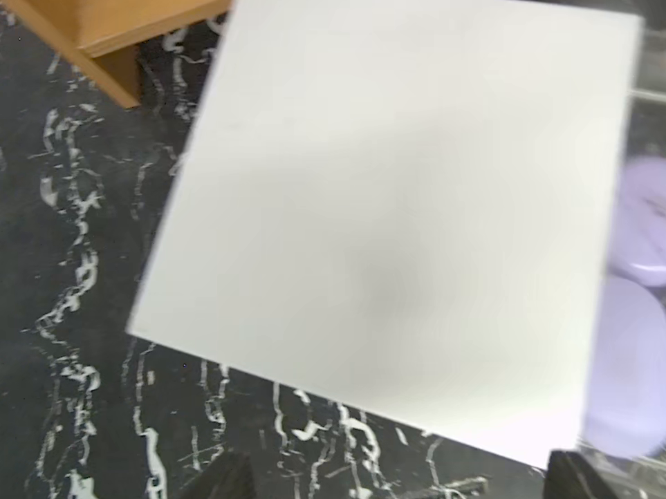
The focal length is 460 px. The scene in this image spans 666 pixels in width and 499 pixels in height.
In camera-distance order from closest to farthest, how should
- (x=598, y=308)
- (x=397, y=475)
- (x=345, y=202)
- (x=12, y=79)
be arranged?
(x=598, y=308), (x=345, y=202), (x=397, y=475), (x=12, y=79)

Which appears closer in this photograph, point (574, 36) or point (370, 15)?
point (574, 36)

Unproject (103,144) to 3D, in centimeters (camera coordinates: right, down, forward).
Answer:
(-17.9, -8.0, 39.9)

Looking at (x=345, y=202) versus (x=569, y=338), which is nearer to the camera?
(x=569, y=338)

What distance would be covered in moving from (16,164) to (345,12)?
13.71 inches

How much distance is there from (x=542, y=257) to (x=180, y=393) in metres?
0.28

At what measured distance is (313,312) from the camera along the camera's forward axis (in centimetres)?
17.4

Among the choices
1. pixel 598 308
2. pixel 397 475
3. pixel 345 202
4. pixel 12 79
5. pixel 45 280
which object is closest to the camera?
pixel 598 308

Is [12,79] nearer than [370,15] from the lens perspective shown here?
No

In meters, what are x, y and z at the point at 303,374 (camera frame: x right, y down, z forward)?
(-0.009, 0.041, 0.172)

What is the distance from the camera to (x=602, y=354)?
154 millimetres

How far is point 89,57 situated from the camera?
1.086ft

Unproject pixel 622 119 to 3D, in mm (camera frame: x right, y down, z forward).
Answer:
(105, -44, 152)

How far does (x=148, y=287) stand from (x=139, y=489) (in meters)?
0.21

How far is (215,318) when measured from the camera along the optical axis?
186 mm

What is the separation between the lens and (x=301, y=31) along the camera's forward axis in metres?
0.20

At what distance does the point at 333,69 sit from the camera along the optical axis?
188 millimetres

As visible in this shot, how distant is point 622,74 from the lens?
0.15 meters

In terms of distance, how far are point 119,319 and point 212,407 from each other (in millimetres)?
96

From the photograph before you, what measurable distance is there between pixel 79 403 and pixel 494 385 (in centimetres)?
32.1

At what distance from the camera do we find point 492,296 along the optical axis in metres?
0.16

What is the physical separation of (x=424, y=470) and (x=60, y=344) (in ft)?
0.91

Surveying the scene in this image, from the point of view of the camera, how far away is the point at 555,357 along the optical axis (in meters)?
0.15
